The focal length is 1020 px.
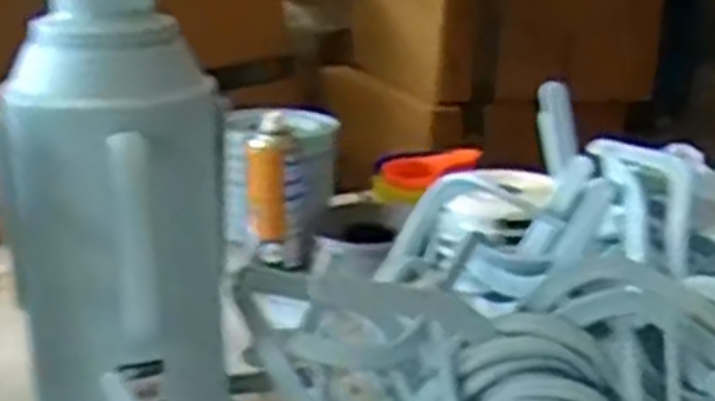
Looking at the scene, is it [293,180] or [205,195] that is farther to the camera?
[293,180]

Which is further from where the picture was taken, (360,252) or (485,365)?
(360,252)

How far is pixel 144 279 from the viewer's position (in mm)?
709

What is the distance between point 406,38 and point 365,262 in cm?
159.2

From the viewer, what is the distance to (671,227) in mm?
884

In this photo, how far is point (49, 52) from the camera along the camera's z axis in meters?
0.722

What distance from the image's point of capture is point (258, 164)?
1.093m

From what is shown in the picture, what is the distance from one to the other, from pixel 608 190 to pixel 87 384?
18.17 inches

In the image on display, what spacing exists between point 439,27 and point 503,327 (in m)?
1.803

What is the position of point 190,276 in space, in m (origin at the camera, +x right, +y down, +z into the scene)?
(-0.123, 0.056, 0.761)

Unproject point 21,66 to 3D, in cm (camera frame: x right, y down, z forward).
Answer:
(-23.2, -9.3, 72.5)

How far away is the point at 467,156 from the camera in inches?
51.80

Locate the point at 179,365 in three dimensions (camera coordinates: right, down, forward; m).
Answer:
(-0.134, 0.124, 0.776)

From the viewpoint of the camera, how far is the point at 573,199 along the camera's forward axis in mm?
935

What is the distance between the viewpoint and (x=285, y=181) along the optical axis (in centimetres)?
111.9

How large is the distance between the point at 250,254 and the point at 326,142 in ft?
0.669

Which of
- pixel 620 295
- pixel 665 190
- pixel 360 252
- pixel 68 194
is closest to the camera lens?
pixel 68 194

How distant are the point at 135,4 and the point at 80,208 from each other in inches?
5.86

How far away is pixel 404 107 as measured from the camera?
2.394 m

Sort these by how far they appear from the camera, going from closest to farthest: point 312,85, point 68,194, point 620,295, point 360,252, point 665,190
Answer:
point 68,194 < point 620,295 < point 665,190 < point 360,252 < point 312,85

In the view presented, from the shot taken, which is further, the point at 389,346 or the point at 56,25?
the point at 389,346

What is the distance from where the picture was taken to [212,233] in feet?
2.584

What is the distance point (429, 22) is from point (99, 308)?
1887 millimetres
